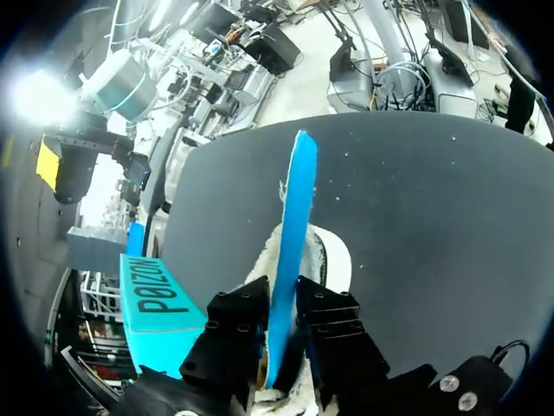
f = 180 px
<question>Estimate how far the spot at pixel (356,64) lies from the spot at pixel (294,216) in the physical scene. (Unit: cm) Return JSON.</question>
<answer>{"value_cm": 104.7}</answer>
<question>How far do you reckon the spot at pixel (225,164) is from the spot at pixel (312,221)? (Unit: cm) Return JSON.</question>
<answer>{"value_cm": 23.8}</answer>
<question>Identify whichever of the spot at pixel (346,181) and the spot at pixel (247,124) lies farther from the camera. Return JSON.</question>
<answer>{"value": "spot at pixel (247,124)"}</answer>
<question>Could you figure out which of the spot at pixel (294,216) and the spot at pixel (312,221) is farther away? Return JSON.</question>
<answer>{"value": "spot at pixel (312,221)"}</answer>
